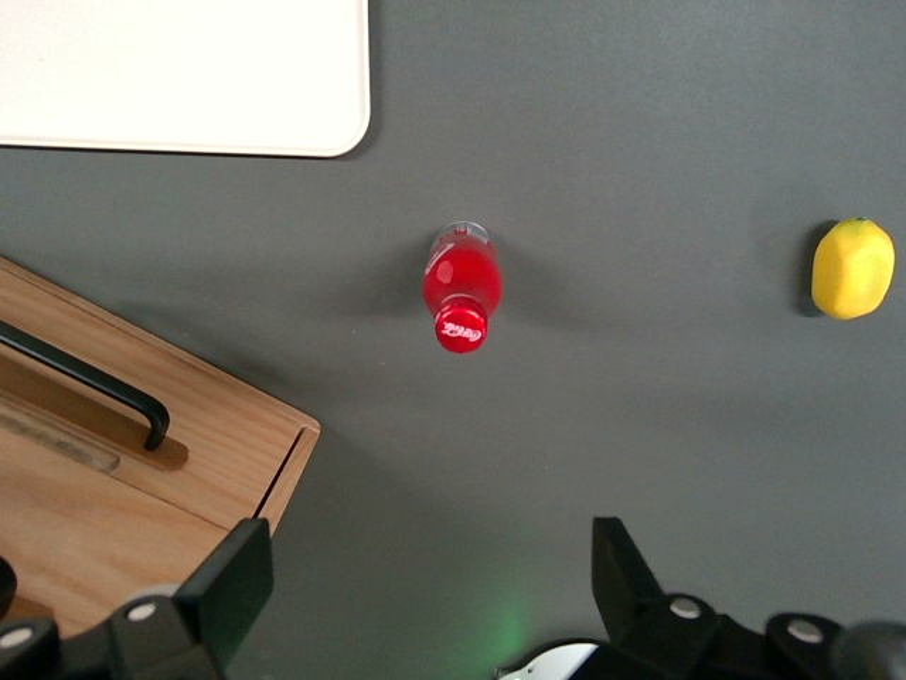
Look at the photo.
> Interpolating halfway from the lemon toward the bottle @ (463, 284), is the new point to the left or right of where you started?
left
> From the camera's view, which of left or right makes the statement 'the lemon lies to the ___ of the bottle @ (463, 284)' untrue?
left
